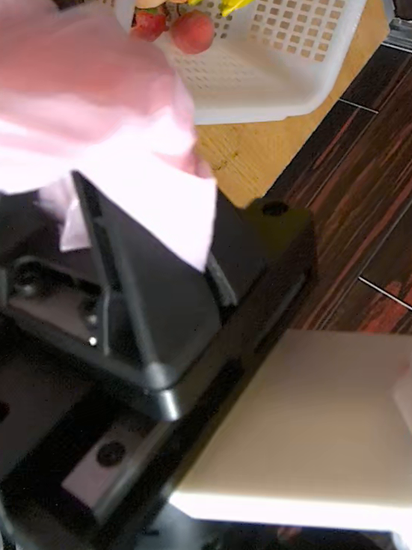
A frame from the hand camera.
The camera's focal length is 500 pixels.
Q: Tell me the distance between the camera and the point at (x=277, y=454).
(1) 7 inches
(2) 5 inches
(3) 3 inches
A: 2
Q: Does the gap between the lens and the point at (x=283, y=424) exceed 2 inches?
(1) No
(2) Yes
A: 2
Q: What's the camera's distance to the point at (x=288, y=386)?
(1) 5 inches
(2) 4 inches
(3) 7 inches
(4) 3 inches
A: 1
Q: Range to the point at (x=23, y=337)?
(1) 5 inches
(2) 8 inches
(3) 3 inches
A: 1
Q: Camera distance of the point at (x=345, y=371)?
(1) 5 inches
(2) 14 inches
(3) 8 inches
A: 1
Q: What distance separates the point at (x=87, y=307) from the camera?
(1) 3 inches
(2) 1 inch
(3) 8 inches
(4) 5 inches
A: 4
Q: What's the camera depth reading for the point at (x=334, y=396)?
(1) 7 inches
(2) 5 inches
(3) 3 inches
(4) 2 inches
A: 2
